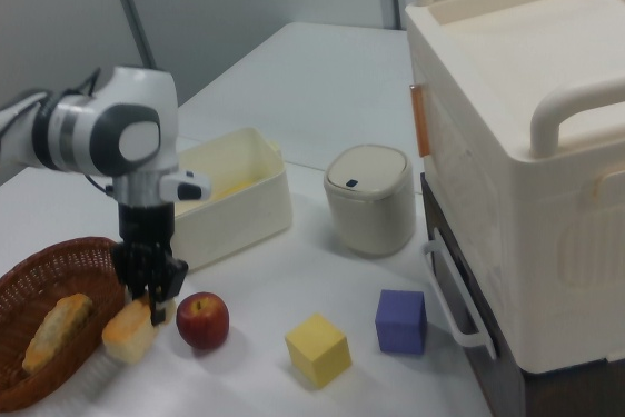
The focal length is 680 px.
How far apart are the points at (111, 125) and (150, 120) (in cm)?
5.8
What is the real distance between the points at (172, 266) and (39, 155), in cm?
22.7
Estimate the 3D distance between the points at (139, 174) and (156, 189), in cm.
3.0
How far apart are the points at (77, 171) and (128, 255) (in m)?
0.180
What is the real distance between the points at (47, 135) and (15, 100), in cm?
7.7
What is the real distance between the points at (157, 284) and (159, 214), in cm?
10.5
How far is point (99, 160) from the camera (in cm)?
77.0
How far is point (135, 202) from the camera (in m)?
0.871
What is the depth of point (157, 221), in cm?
89.0
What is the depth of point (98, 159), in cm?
76.9
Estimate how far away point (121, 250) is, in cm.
96.4
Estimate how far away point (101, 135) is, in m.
0.764
